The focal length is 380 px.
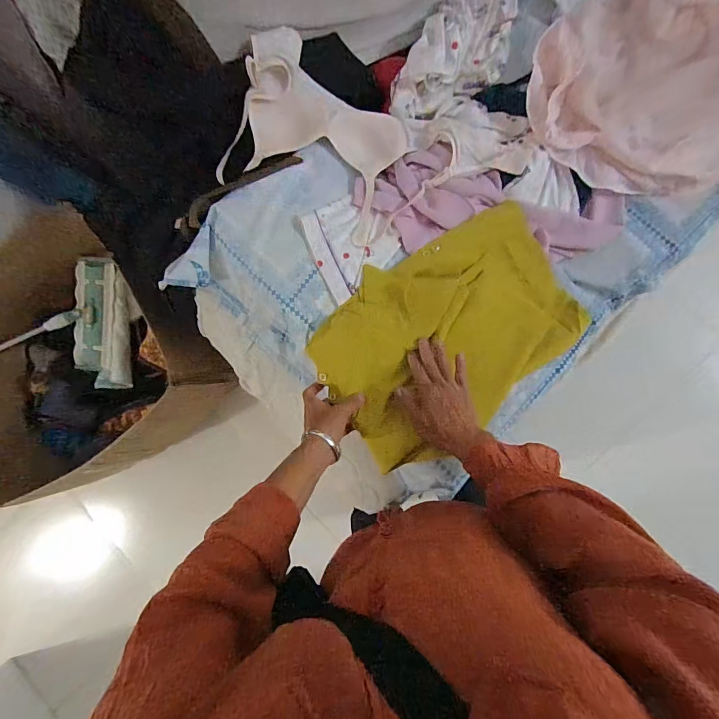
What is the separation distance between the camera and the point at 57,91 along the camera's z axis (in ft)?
2.87

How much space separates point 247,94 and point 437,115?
0.32m

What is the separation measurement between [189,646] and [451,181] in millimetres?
651

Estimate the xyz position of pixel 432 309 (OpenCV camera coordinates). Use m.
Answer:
(0.108, -0.074, 0.558)

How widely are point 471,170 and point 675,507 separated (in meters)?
1.56

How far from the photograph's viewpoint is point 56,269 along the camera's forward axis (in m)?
1.17

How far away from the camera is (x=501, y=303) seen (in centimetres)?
57.8

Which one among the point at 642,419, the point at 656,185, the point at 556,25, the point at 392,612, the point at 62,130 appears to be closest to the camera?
the point at 392,612

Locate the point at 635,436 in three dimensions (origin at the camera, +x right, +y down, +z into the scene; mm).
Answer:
(1030, 285, 1411)

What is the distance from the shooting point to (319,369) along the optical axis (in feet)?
1.81

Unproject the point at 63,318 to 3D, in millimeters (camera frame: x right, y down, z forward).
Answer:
(-849, -117, 1087)

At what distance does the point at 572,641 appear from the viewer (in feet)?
0.74

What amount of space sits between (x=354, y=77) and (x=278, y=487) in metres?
0.69

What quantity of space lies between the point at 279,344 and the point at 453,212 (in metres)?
0.36

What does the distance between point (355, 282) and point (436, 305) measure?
0.418 ft

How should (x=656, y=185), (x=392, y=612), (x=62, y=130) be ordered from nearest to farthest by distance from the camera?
(x=392, y=612)
(x=656, y=185)
(x=62, y=130)

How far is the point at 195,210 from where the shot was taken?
1.942ft

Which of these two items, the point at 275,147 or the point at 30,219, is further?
the point at 30,219

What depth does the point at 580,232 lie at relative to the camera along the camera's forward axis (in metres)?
0.63

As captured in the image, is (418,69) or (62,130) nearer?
(418,69)

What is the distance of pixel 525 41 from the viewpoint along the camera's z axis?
2.162ft

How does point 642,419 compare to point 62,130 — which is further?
point 642,419

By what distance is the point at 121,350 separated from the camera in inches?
45.00
